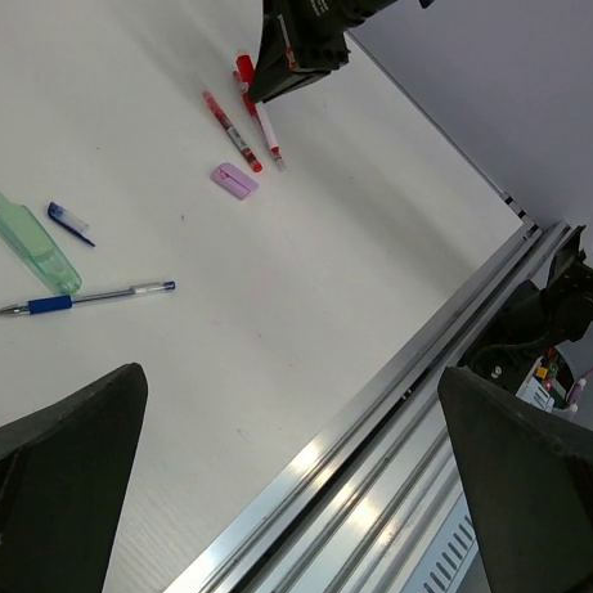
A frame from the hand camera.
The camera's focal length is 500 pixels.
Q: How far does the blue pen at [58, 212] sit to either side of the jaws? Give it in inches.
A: About 8 inches to the left, I think.
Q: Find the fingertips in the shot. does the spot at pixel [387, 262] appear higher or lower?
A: In the shot, the spot at pixel [387, 262] appears higher than the fingertips.
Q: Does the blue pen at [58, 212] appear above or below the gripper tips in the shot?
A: The blue pen at [58, 212] appears above the gripper tips in the shot.
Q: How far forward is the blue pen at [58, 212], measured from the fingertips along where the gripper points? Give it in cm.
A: Around 24 centimeters to go.
